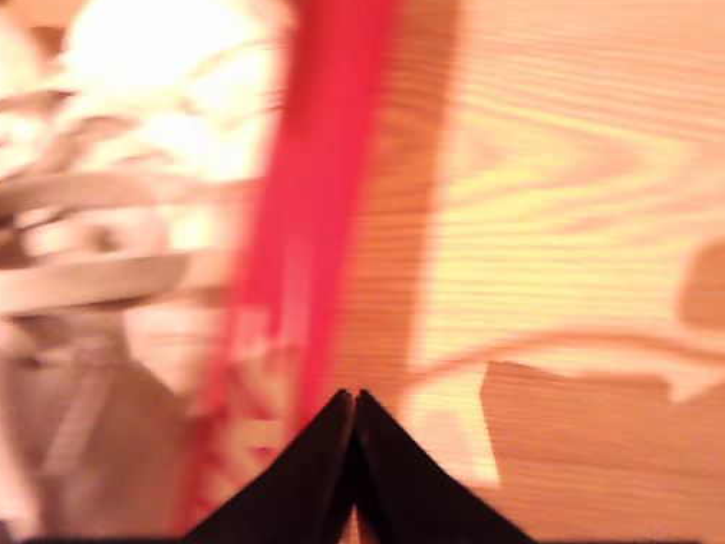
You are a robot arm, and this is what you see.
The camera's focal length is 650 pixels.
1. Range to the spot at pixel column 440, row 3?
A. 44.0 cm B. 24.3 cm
B
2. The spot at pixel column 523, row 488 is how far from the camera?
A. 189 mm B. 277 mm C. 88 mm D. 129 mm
A
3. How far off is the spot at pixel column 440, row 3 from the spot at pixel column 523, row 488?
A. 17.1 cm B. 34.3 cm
A
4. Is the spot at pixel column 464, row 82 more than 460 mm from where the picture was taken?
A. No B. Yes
A
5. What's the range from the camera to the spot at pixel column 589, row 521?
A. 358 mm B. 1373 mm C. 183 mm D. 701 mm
C
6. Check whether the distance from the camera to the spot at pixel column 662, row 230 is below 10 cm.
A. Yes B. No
B
